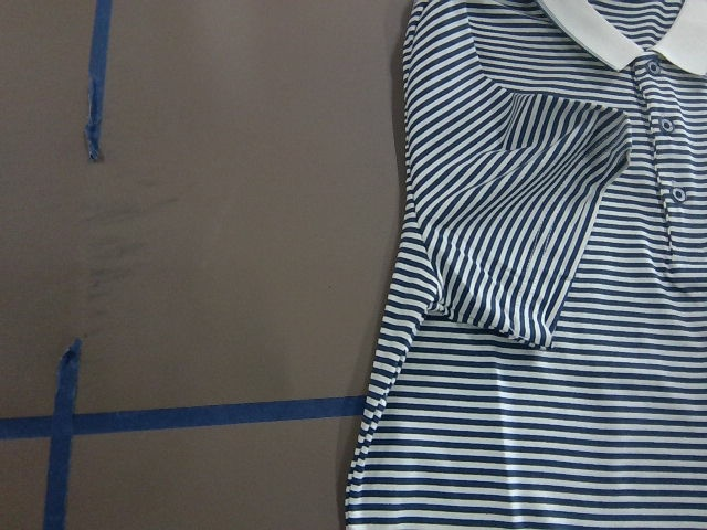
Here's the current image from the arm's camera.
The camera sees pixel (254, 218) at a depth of 29.7 cm.
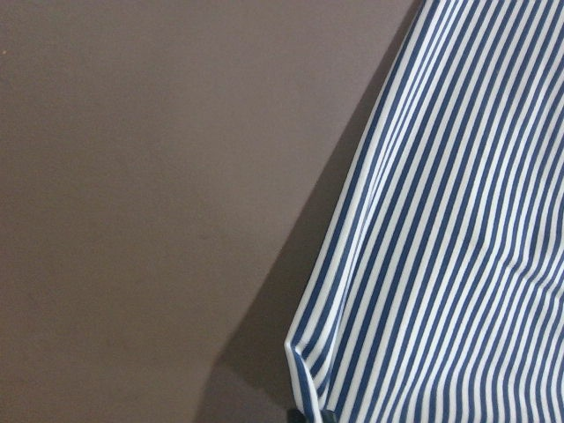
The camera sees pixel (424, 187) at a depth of 20.5 cm.
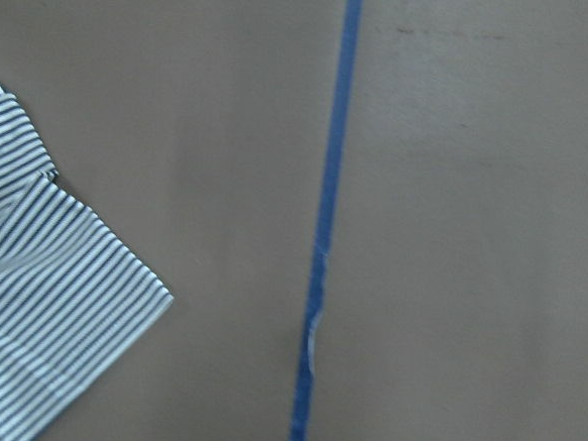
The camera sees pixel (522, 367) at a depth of 26.7 cm.
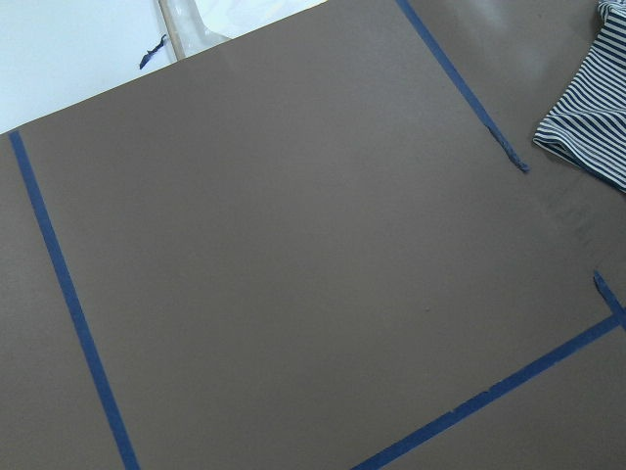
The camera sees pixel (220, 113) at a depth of 43.3 cm.
